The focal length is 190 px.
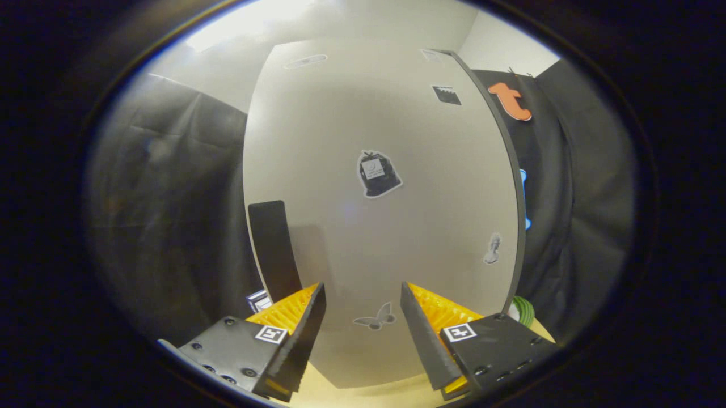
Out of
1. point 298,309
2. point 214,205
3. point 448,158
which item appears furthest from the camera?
point 214,205

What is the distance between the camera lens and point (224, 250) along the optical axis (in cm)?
56.5

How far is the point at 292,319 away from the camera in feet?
0.281

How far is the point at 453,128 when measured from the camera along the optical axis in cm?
19.6

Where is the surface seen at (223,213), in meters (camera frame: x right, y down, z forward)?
(-0.596, 0.010, 0.599)

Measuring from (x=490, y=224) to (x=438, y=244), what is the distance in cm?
8.6

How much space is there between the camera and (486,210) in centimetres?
20.6

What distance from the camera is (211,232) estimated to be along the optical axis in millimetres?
531

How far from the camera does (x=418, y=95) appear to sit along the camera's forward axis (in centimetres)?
18.9

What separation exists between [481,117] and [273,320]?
0.341 metres

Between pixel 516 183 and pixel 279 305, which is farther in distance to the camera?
pixel 516 183

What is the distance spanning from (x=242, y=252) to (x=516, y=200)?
88.9 cm

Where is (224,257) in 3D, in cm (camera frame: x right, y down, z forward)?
(-57.4, 21.2, 55.6)

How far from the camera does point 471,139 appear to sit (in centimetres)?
19.9

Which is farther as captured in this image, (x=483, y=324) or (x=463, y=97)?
(x=463, y=97)

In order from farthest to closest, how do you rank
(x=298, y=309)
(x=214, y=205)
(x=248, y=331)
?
(x=214, y=205)
(x=298, y=309)
(x=248, y=331)

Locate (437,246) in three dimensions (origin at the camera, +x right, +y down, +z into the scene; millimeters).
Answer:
(78, 45, 198)

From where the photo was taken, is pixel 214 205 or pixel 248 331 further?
pixel 214 205

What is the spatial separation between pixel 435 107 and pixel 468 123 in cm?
5.1

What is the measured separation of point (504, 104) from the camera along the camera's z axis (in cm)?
53.3

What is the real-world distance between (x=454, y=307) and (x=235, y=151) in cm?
98.5

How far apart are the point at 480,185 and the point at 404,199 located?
10.8 centimetres

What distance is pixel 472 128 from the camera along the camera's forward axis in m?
0.199
